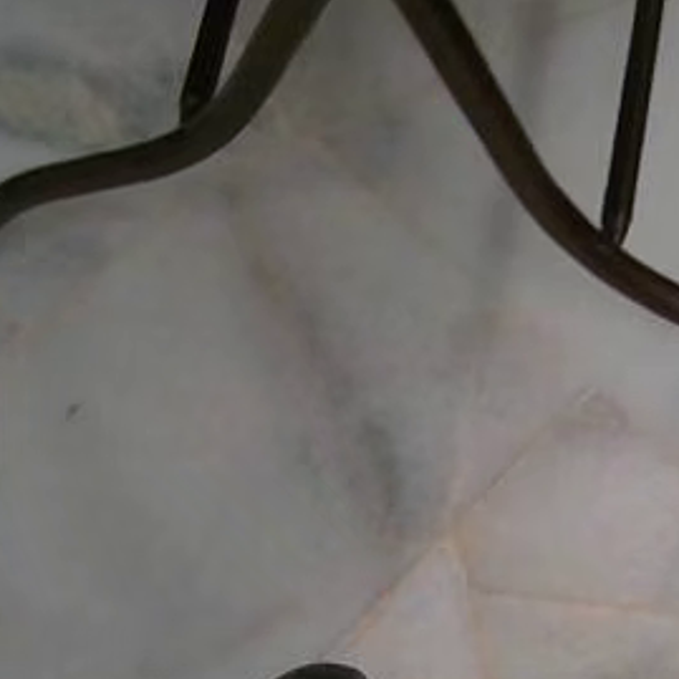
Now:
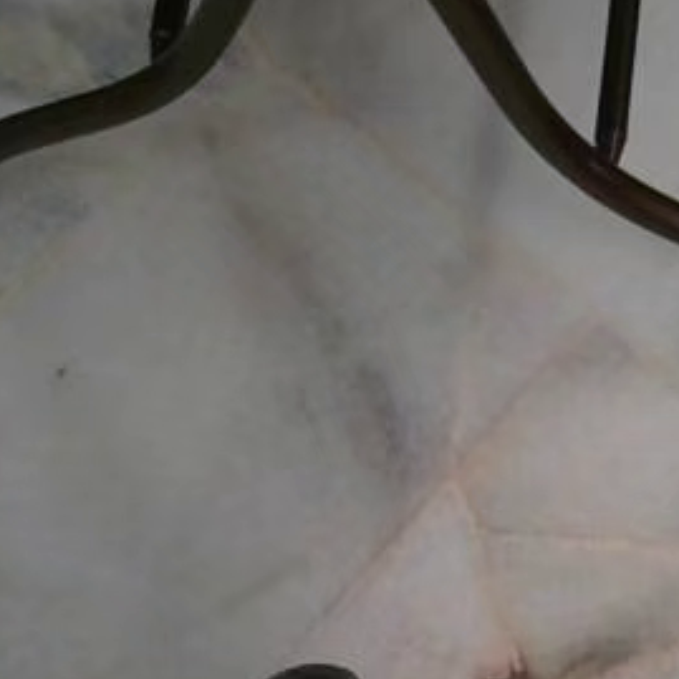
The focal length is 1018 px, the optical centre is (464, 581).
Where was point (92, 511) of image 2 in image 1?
[92, 549]
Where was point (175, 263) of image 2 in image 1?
[190, 313]
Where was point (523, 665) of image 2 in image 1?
out of view
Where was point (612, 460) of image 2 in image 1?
[604, 527]
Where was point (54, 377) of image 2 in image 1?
[65, 416]
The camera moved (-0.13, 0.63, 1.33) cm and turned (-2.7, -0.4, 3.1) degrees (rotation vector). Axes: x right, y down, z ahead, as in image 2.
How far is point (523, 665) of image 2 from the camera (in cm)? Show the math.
In image 1: out of view, so can't triangulate
Depth: about 64.9 cm
